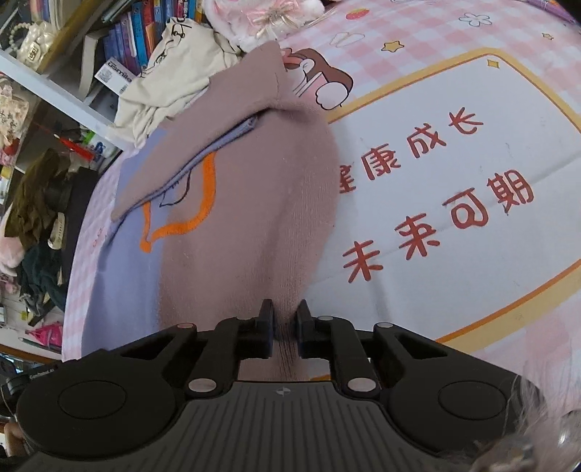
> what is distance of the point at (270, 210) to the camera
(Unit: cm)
Roughly 19.9 centimeters.
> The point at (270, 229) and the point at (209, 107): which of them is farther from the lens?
The point at (209, 107).
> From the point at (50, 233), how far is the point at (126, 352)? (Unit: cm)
Roughly 77.9 centimeters.
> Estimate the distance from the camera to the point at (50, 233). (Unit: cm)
Roughly 56.1 centimeters.
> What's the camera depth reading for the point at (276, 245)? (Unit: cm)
Roughly 17.1 centimeters.
